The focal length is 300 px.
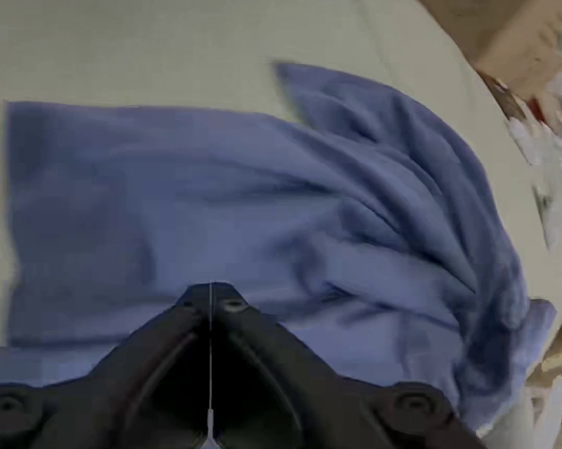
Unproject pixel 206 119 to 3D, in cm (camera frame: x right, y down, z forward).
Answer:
(-4.9, -7.2, 18.9)

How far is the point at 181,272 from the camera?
16.1 centimetres

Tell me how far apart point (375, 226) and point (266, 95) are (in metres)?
0.141

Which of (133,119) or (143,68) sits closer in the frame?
(133,119)

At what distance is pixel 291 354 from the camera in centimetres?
7.4

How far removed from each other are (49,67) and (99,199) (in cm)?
12.8

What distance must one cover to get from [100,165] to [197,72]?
0.388ft

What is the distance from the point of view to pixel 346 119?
0.840 ft

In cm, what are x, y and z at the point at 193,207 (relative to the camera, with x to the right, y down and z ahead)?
(-5.2, -1.0, 17.4)

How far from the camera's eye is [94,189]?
153 millimetres

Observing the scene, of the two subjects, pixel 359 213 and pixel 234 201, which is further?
pixel 359 213

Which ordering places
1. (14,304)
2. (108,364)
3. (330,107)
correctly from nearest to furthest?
(108,364)
(14,304)
(330,107)

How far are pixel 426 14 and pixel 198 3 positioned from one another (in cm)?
62.0

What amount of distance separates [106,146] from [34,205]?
0.060m

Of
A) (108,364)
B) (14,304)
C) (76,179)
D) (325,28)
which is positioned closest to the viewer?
(108,364)

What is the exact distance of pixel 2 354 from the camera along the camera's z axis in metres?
0.106

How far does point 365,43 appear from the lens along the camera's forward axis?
34.7cm

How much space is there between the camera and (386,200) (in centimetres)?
23.4

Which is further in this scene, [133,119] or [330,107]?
[330,107]

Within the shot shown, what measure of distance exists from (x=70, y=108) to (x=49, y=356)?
0.163 meters

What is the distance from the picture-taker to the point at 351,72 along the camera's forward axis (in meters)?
0.305

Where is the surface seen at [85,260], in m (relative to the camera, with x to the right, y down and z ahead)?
(-0.107, 0.025, 0.143)

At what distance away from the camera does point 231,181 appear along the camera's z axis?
18.7 centimetres
